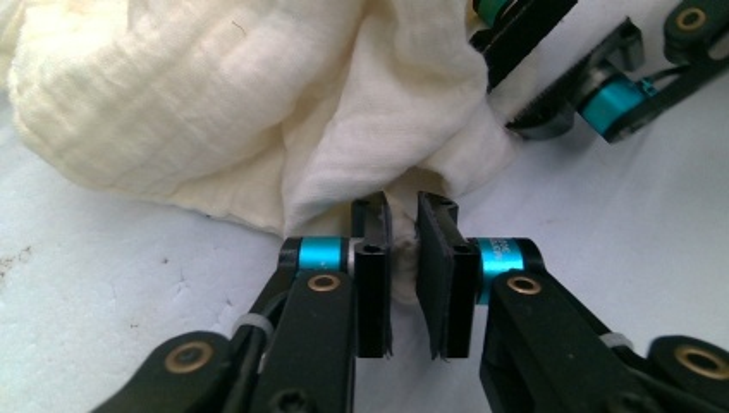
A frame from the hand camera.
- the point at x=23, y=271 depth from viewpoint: 0.114 m.
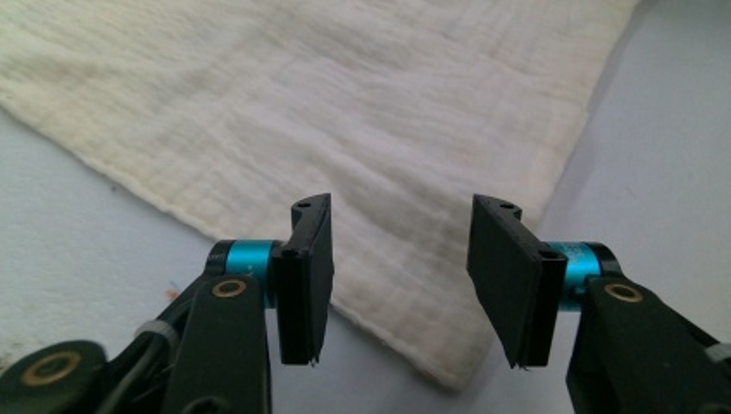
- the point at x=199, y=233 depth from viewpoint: 0.127 m.
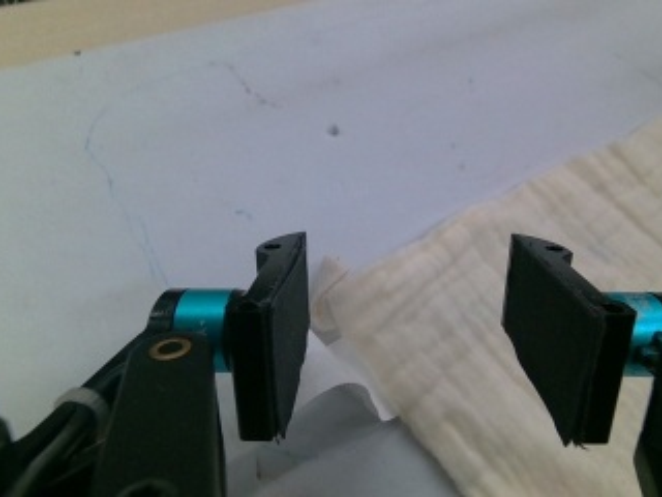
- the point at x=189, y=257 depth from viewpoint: 0.162 m.
